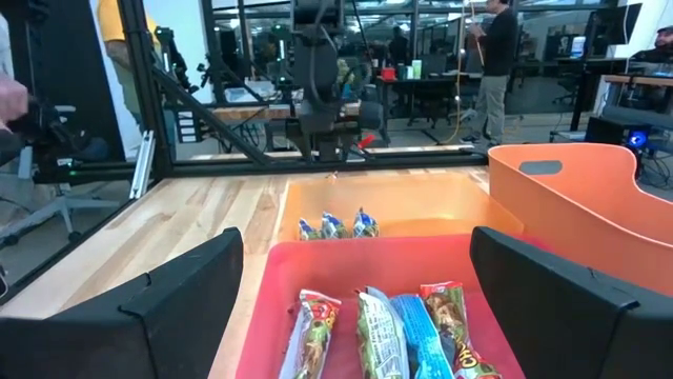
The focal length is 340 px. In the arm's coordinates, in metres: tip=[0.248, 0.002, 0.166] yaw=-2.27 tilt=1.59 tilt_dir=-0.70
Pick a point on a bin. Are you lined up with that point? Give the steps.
Bin: at (608, 230)
Where the gripper would land if it went straight down: below the image
Error right in the image ≈ 0.179 m
Error up in the image ≈ 0.122 m
Image right, in the arm's axes = (cos(yaw), sin(yaw)) = (cos(-2.27), sin(-2.27)) = (-0.644, -0.765)
Image up, in the arm's axes = (-sin(yaw), cos(yaw)) = (0.765, -0.644)
Move = error right × image right + error up × image up = 0.179 × (-0.644, -0.765) + 0.122 × (0.765, -0.644) = (-0.022, -0.216) m
New position = tip + move = (0.248, 0.002) + (-0.022, -0.216) = (0.226, -0.214) m
Distance to move = √((-0.022)² + (-0.216)²) = 0.217 m
Lined up (within 0.02 m)? 0.217 ≥ 0.02, so no
